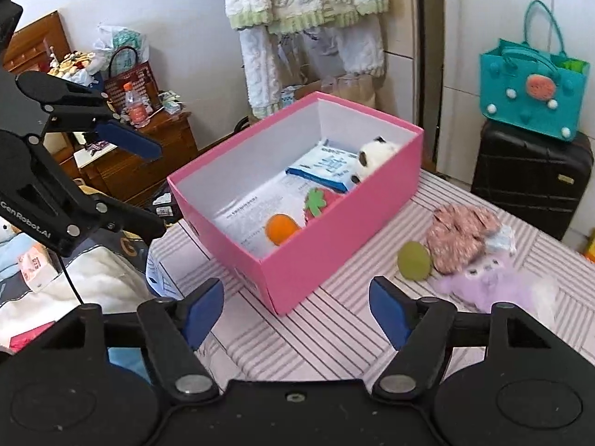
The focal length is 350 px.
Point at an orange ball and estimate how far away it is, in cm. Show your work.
Pixel: (280, 225)
Edges: (267, 236), (291, 218)
Size in the image = sqrt((291 - 267)**2 + (236 - 218)**2) = 30 px
Actual size ~ 3.9 cm
Depth = focal length * actual size / size in the image = 350 * 3.9 / 30 = 45.5 cm
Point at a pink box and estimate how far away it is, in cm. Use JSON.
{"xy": [224, 175], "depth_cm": 49.3}
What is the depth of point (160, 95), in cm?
129.4
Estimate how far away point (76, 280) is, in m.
0.76
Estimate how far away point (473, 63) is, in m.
0.93
